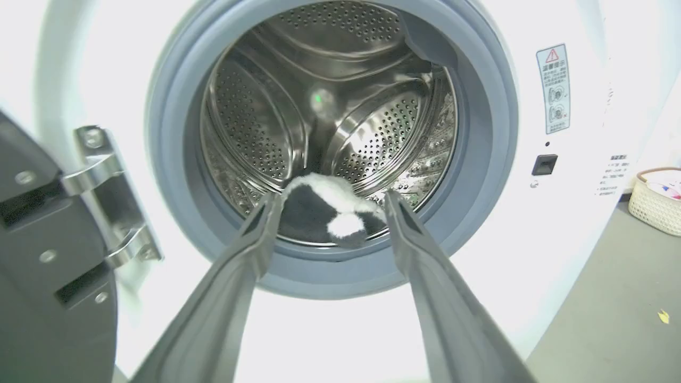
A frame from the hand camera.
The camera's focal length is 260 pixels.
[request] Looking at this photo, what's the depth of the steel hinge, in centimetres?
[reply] 24.0cm
